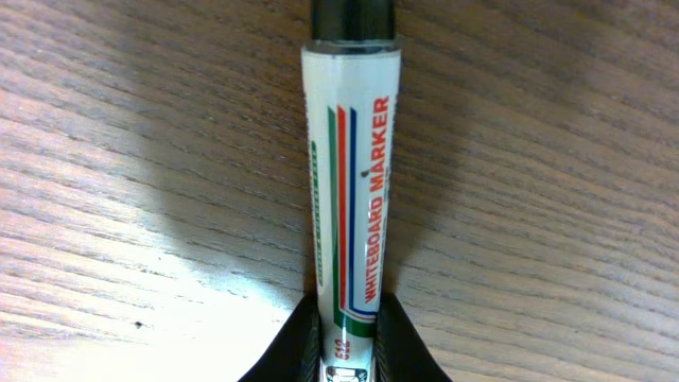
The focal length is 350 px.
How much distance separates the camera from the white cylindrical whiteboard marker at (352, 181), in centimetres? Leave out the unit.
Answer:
6.4
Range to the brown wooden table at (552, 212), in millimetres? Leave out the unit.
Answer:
85
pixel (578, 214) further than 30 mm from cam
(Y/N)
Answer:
Y
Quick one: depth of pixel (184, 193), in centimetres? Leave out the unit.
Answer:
7.7
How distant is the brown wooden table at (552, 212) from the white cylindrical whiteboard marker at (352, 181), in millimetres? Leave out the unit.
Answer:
55
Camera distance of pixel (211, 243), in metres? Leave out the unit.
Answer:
0.083
